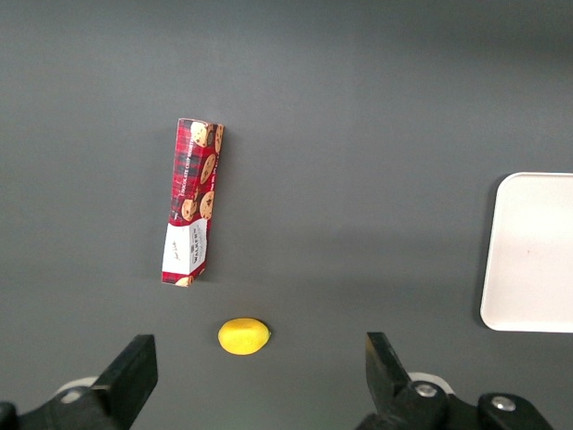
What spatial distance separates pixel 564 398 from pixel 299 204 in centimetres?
57.7

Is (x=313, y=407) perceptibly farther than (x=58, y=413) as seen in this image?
Yes

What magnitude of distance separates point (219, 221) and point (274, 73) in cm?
23.7

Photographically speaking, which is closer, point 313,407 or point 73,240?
point 73,240

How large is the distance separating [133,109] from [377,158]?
37.3 cm

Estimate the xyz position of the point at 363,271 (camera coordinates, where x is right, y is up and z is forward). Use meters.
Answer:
(0.124, -0.091, 0.581)

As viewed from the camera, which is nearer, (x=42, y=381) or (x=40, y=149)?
(x=40, y=149)

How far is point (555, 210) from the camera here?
0.563 metres

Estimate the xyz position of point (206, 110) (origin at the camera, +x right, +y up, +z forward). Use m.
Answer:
(-0.118, 0.154, 0.535)

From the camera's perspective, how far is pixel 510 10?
516mm

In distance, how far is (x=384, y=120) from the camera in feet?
1.772

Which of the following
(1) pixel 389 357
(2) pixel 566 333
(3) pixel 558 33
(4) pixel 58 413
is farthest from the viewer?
(2) pixel 566 333

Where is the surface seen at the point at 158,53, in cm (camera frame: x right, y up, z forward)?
(-18.5, 23.4, 52.0)

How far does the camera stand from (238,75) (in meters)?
0.528

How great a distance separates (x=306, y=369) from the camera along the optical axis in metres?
0.611

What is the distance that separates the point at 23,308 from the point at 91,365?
5.71 inches

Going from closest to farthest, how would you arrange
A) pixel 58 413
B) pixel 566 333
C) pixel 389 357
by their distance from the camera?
pixel 58 413
pixel 389 357
pixel 566 333

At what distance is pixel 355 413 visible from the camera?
639 mm

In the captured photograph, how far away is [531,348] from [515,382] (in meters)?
0.068

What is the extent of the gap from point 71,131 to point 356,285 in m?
0.499

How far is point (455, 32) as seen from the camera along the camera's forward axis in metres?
0.519

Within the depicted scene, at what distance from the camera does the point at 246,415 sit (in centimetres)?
62.6

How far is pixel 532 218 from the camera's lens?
0.564 metres
